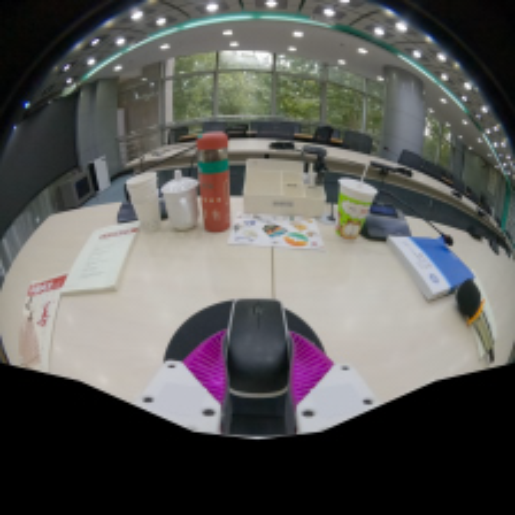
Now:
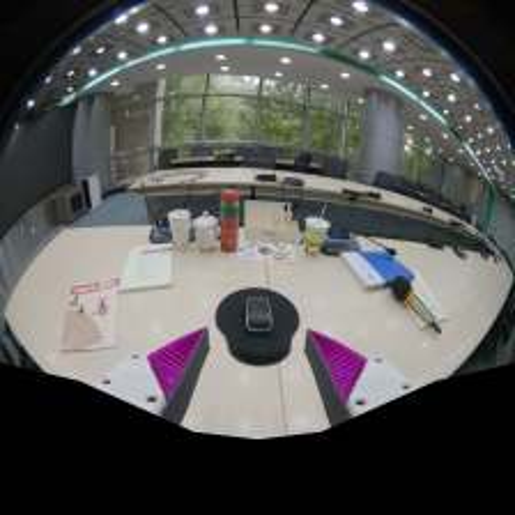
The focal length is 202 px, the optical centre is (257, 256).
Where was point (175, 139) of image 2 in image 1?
[189, 118]
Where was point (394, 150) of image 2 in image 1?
[418, 130]
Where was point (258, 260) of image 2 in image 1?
[261, 246]
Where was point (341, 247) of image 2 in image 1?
[387, 228]
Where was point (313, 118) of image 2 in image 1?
[332, 97]
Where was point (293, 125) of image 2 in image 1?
[311, 104]
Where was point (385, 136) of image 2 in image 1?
[408, 115]
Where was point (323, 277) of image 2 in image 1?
[368, 277]
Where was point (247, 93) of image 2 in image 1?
[260, 68]
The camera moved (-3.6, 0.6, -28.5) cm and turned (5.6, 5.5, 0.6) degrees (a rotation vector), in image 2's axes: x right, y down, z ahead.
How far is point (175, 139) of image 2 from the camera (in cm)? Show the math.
Same point in image 1: (189, 118)
Lens distortion: too large to triangulate
Depth: about 424.9 cm
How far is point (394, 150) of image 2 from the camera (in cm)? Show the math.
Same point in image 1: (418, 130)
Lens distortion: too large to triangulate
Depth: about 292.6 cm
